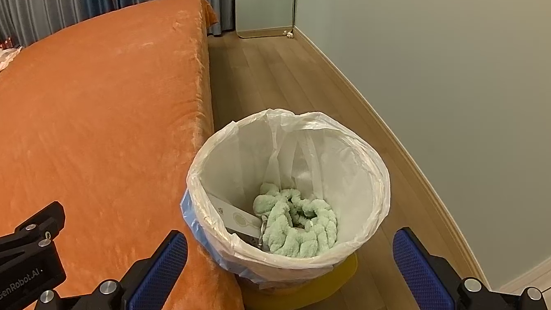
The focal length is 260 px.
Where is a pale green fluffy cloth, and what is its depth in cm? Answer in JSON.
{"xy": [283, 209], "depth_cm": 41.4}
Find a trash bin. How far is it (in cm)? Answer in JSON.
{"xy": [308, 153], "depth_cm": 43.2}
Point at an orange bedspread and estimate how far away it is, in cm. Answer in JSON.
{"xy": [98, 120], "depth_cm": 41.1}
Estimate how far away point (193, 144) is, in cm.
40.4
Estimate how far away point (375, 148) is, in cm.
113.5
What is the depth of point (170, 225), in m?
0.289
